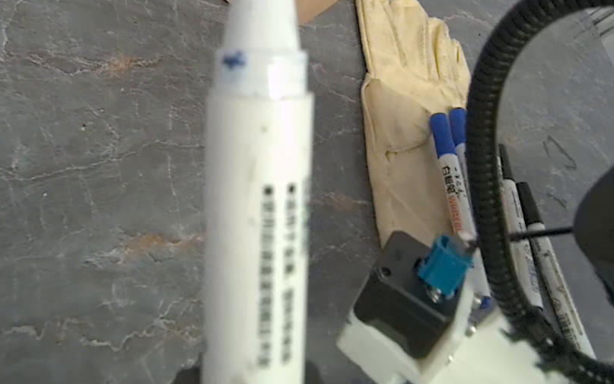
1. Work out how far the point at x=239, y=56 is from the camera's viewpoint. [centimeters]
about 5.9 cm
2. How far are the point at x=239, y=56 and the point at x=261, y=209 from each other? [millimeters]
about 17 mm
